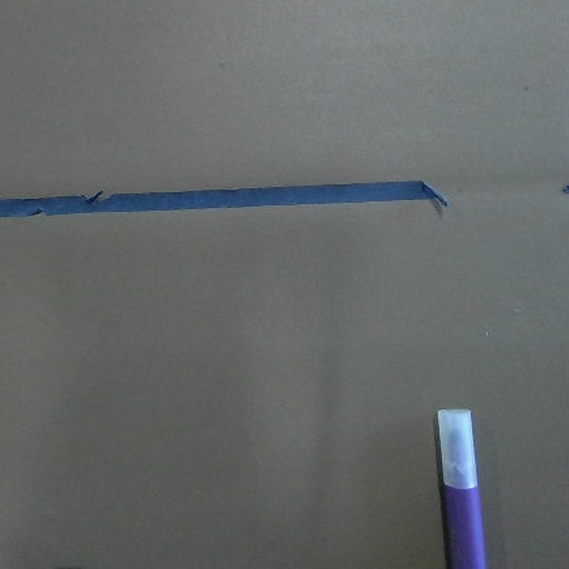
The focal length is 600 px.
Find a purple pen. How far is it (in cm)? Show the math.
Location: (463, 502)
Edge pixels: (445, 490), (477, 487)
Size in the image = sqrt((477 - 445)^2 + (490 - 487)^2) = 32 px
Real size: about 1.5 cm
Distance = focal length * real size / size in the image = 600 * 1.5 / 32 = 28.1 cm
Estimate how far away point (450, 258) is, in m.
0.316
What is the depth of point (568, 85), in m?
0.319
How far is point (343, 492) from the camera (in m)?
0.308
